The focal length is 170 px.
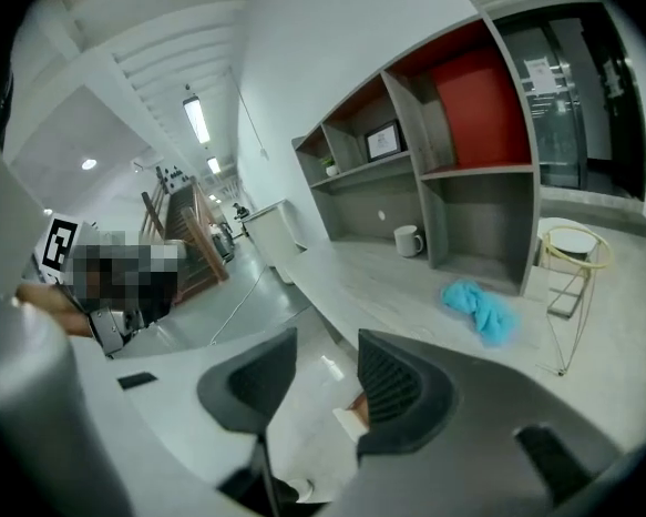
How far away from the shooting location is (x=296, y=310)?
4.163 feet

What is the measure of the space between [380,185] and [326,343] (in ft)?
3.77

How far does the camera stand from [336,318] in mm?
447

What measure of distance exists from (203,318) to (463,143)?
235.7 centimetres

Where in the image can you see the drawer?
[358,406]

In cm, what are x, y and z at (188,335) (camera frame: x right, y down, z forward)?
(-138.7, 81.8, 140.0)

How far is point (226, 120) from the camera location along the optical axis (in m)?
2.35

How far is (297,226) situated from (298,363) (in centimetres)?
142.4

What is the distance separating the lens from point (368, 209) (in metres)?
0.76

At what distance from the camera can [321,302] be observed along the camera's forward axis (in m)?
0.53

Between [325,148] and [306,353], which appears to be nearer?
[325,148]

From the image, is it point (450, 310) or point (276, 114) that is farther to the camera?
point (276, 114)

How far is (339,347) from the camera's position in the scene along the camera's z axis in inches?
45.48

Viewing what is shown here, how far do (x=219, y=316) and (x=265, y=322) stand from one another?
68.8 centimetres

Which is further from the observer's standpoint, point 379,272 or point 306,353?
point 306,353

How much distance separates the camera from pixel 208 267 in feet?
8.76

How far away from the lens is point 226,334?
1.25m

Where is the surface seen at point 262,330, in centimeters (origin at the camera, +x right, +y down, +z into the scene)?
(-45.8, 54.1, 117.8)
